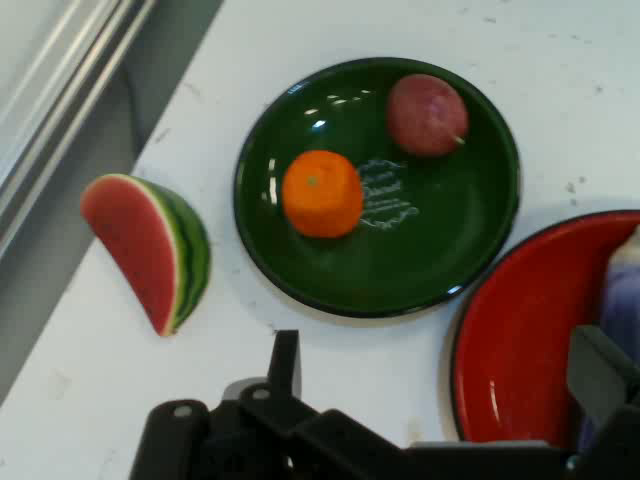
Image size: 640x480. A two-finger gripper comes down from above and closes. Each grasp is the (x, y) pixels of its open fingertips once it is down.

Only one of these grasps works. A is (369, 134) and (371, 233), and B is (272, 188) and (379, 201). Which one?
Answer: B

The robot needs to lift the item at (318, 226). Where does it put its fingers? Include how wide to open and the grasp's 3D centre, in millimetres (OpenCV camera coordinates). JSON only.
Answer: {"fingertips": [[274, 219], [372, 179]], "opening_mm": 84, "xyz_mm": [2, -32, 482]}

